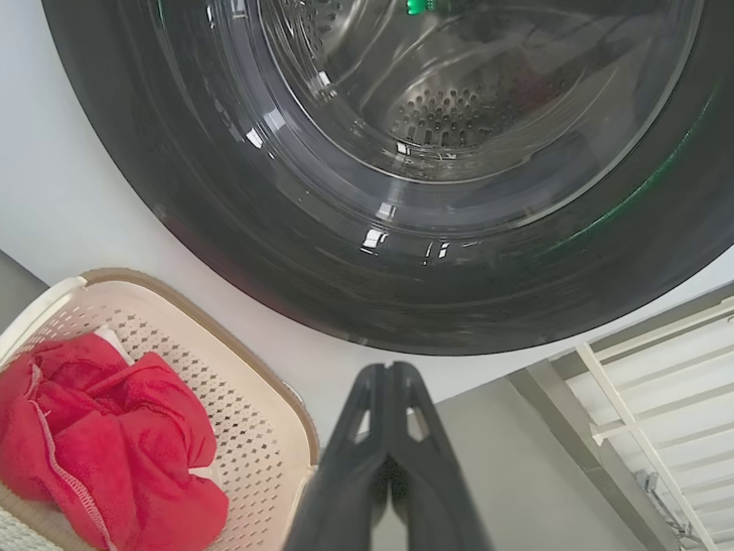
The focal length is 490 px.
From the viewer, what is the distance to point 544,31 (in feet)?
1.204

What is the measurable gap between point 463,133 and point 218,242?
0.739 ft

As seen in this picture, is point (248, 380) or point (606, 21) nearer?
point (606, 21)

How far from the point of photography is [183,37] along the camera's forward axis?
368mm

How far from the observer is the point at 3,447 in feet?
1.158

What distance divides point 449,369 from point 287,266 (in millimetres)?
187

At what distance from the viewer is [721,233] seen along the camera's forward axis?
335 millimetres

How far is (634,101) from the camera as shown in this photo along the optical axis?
0.349m

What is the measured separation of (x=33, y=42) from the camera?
0.362 m

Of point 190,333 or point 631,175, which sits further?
point 190,333

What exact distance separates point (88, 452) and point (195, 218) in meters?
0.204

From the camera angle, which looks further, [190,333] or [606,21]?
[190,333]

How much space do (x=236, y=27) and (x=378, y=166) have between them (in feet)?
0.484

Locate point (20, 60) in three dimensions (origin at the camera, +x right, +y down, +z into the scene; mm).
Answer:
(-247, -153, 369)

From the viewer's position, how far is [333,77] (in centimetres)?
40.9

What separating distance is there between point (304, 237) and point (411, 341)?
0.133m

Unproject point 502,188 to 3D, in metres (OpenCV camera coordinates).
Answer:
(0.114, -0.072, 0.414)

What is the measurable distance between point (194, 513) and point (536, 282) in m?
0.389

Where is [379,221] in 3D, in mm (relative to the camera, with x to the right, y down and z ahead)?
(11, -47, 442)

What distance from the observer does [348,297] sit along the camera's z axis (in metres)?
0.442

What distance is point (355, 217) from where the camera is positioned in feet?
1.451
